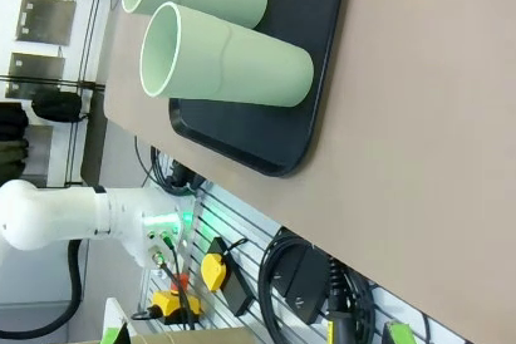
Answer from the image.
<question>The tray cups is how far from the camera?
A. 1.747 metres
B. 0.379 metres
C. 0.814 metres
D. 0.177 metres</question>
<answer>B. 0.379 metres</answer>
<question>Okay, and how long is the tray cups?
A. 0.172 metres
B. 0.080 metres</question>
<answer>A. 0.172 metres</answer>
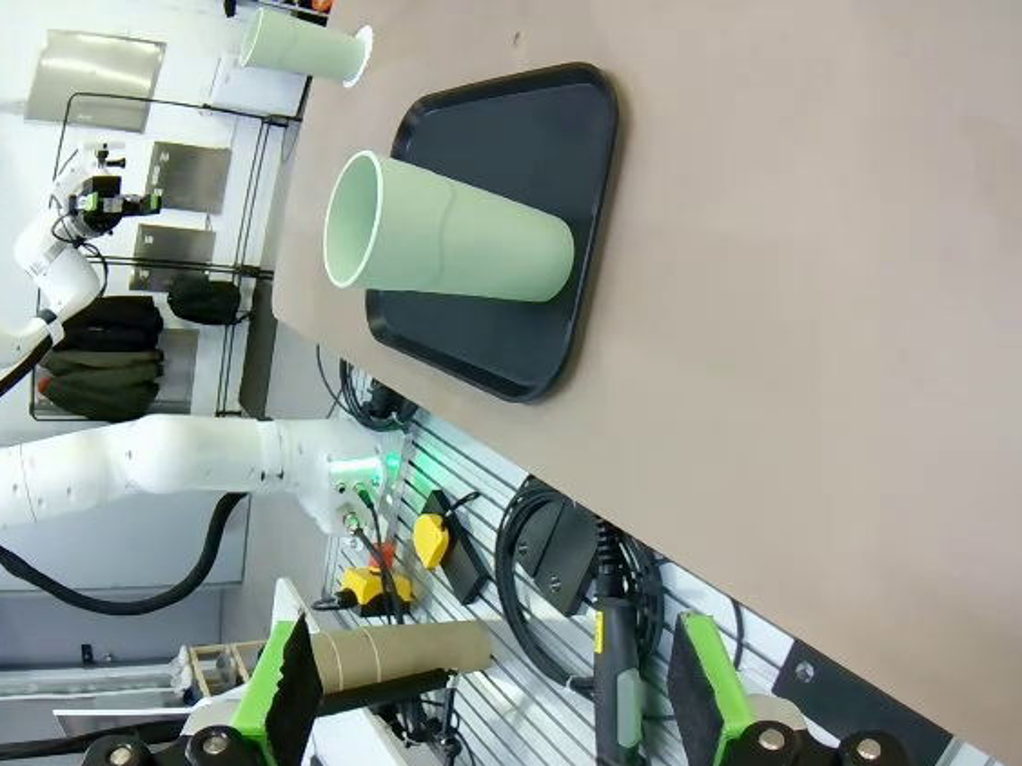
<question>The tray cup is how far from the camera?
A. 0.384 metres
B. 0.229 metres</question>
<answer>A. 0.384 metres</answer>
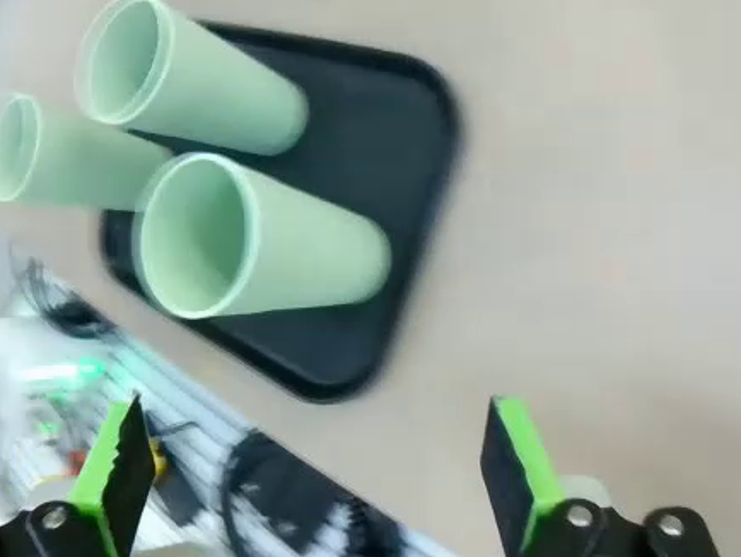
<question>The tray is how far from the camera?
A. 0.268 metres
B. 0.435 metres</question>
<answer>B. 0.435 metres</answer>
